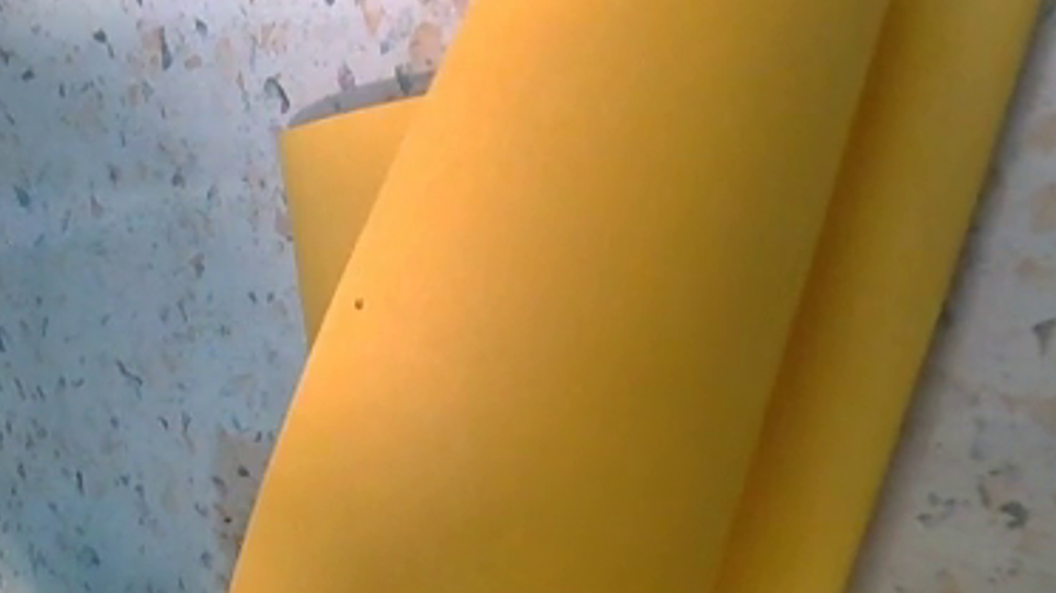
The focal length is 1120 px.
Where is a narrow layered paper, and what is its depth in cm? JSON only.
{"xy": [583, 452], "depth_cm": 7.2}
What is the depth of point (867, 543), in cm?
8.3
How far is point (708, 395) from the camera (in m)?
0.071
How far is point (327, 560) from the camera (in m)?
0.079
